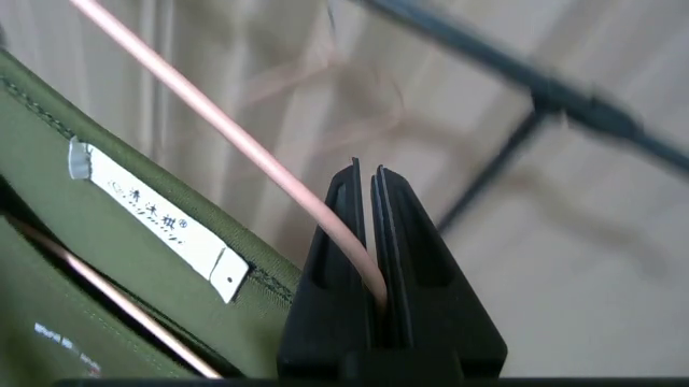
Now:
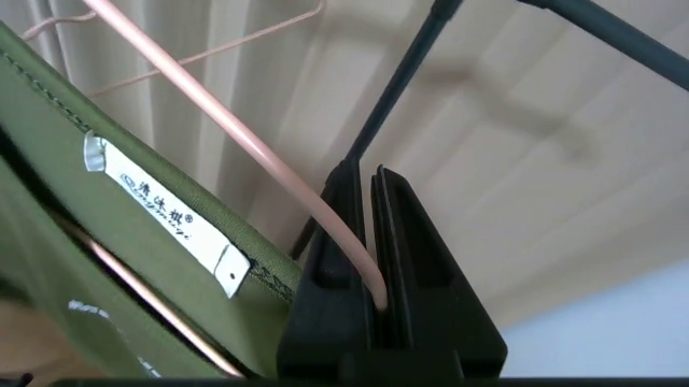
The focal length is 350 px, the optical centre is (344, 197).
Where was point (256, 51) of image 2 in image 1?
[329, 143]
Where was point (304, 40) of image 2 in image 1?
[374, 138]
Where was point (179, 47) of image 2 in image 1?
[261, 135]
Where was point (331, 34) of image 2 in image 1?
[400, 136]
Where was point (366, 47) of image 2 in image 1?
[432, 149]
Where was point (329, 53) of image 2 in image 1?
[397, 151]
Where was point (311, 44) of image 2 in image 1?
[380, 142]
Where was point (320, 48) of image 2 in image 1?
[388, 147]
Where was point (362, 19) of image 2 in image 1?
[430, 125]
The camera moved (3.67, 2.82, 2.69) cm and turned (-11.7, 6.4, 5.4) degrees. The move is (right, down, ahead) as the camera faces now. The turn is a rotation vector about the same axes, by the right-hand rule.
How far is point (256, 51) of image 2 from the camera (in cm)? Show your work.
Match in image 1: (329, 143)
Lens distortion: small
Corrected for the turn = (329, 143) rotated by (11.7, -6.4, -5.4) degrees = (279, 69)
Shift in x = 279 - 256 = 23 px
Pixels from centre = 279 - 344 = -65 px
Depth = (focal length × move right - pixels from centre × move ahead) / shift = (350 × 3.67 - (-65) × 2.69) / 23 = (1284.5 - (-174.85)) / 23 = 1459.35 / 23 = 63.4 cm
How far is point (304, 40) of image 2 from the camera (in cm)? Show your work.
Match in image 1: (374, 138)
Lens distortion: small
Corrected for the turn = (374, 138) rotated by (11.7, -6.4, -5.4) degrees = (326, 60)
Shift in x = 326 - 304 = 22 px
Pixels from centre = 326 - 344 = -18 px
Depth = (focal length × move right - pixels from centre × move ahead) / shift = (350 × 3.67 - (-18) × 2.69) / 22 = (1284.5 - (-48.42)) / 22 = 1332.92 / 22 = 60.6 cm
